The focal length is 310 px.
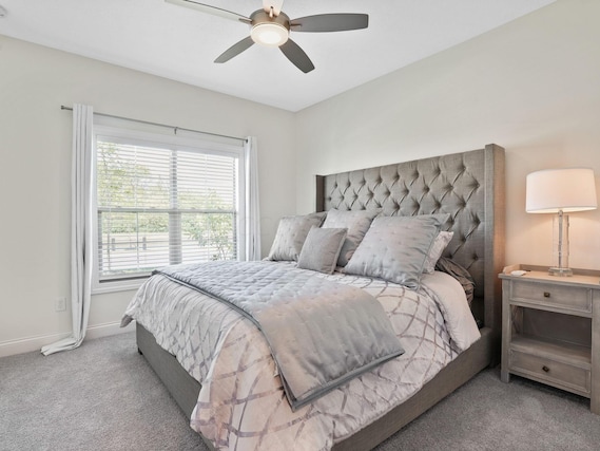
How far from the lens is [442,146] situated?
2843 mm

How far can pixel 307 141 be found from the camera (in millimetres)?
4362

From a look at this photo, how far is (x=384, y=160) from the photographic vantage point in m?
3.34

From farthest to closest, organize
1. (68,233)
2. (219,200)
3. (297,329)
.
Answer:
(219,200)
(68,233)
(297,329)

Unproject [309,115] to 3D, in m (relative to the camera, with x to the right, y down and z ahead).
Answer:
(0.13, -1.53, 4.32)

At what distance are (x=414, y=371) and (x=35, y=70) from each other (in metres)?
3.84

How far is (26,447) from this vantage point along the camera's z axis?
61.8 inches

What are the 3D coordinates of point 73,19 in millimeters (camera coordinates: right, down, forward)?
(-1765, -1602, 2438)

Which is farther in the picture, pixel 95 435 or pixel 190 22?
pixel 190 22

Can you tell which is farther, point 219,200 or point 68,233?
point 219,200

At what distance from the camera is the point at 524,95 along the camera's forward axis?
7.70 feet

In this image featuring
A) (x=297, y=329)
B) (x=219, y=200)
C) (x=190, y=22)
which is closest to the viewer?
(x=297, y=329)

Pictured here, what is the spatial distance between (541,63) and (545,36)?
0.19 metres

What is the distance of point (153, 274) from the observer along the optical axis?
2633 millimetres

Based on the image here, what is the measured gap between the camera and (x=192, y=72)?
3.28m

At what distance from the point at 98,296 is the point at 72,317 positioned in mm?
271

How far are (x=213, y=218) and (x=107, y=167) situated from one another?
4.04 ft

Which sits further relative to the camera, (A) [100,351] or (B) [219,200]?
(B) [219,200]

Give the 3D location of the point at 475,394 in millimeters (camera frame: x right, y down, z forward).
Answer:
(1127, 1085, 1980)

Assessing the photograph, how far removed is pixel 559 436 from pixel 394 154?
2.49 meters

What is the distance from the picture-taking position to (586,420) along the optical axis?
1.70 meters

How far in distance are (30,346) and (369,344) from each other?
305 cm

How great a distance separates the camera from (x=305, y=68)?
244cm
